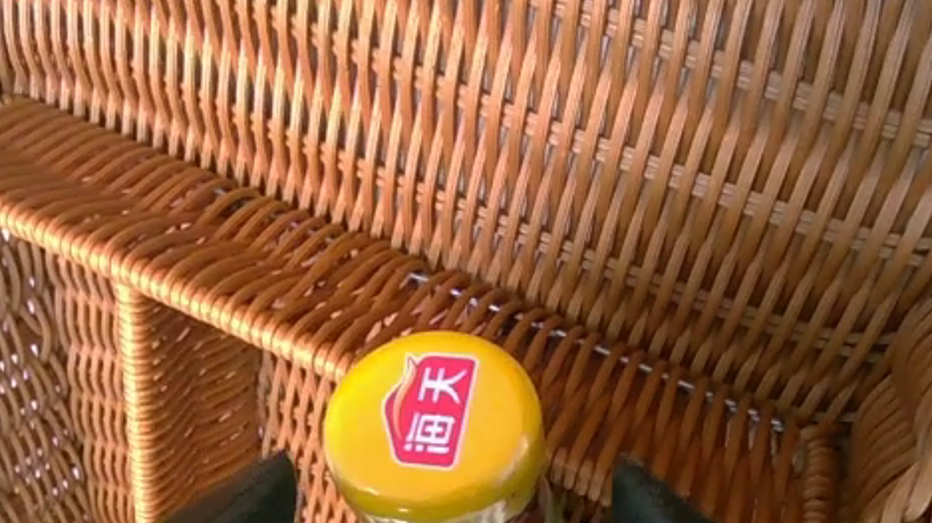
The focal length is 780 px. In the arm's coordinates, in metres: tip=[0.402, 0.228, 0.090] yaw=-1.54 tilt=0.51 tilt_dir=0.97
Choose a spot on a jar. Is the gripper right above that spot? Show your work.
Jar: pixel (434, 422)
Spot straight below the gripper: (547, 340)
Gap right in the picture ≈ 0.009 m, ignoring height (the point only appears left of the landing spot because of the viewpoint)
Gap up in the picture ≈ 0.029 m, ignoring height (the point only appears below the landing spot because of the viewpoint)
Picture right, in the arm's axes = (cos(yaw), sin(yaw)) = (cos(-1.54), sin(-1.54)) = (0.031, -1.000)
Picture up, in the arm's axes = (-sin(yaw), cos(yaw)) = (1.000, 0.031)
Move = gap right * picture right + gap up * picture up = 0.009 * (0.031, -1.000) + 0.029 * (1.000, 0.031) = (0.029, -0.008) m
Goal = tip + move = (0.402, 0.228) + (0.029, -0.008) = (0.431, 0.220) m
Length of the move = sqrt(0.029^2 + (-0.008)^2) = 0.030 m
Lined up (within 0.02 m)? 0.030 >= 0.02, so no
